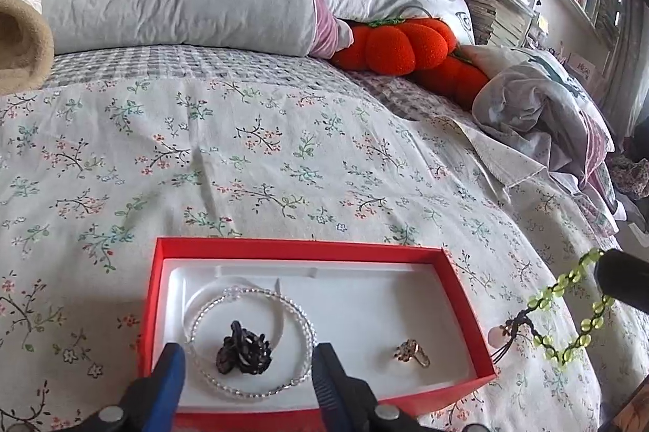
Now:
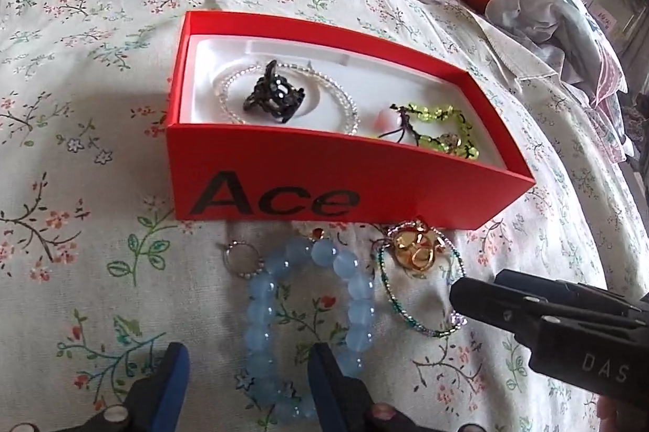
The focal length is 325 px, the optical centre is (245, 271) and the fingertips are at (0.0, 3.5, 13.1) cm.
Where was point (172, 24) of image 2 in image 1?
[158, 201]
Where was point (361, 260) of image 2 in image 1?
out of view
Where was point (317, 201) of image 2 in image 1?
[278, 428]
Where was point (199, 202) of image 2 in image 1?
[177, 429]
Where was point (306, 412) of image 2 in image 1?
out of view
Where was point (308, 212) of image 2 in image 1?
out of view
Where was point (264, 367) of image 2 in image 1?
out of view
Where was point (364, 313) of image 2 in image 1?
out of view
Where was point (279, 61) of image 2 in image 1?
[248, 285]
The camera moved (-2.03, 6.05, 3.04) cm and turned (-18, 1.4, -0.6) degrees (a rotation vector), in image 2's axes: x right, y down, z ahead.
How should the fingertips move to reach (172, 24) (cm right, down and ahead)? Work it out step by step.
Match in image 1: (158, 201)
Lens distortion: too large to triangulate
Estimated depth ~ 19.4 cm
Right of the camera ~ -5.7 cm
Down from the camera ~ -19.4 cm
From the fingertips = (right, down, depth) - fingertips = (-5.7, -19.4, 19.4) - (0.0, 3.5, 13.1) = (-5.7, -22.9, 6.3) cm
If I closed now, would that point be between the fingertips? no
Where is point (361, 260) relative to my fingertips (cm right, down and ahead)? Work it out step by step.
Match in image 1: out of view, so can't triangulate
Estimated depth ~ 14.5 cm
Right of the camera ~ 5.4 cm
Down from the camera ~ -0.6 cm
From the fingertips = (right, down, depth) - fingertips = (5.4, -0.6, 14.5) - (0.0, 3.5, 13.1) = (5.4, -4.1, 1.4) cm
If I closed now, would that point be between the fingertips? no
